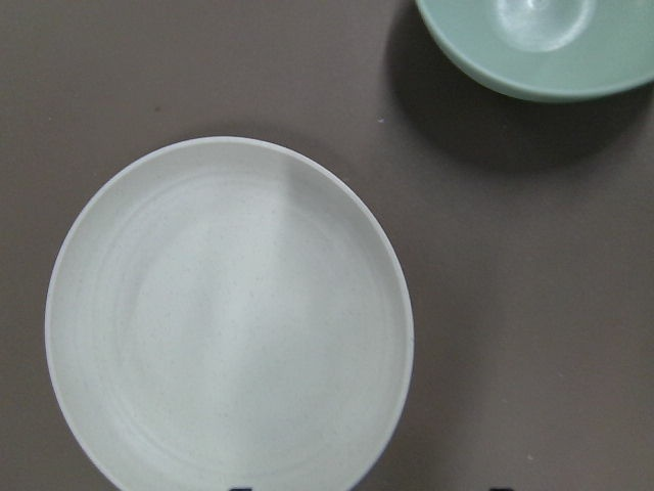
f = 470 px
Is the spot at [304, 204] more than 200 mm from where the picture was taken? yes
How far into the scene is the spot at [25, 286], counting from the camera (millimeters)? 276 mm
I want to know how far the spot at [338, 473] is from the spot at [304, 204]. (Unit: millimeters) 136 mm
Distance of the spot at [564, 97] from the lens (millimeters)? 190 mm
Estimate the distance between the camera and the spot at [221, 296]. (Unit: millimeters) 253 mm
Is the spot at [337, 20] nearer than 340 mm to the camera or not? yes
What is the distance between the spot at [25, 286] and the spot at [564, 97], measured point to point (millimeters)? 298 mm
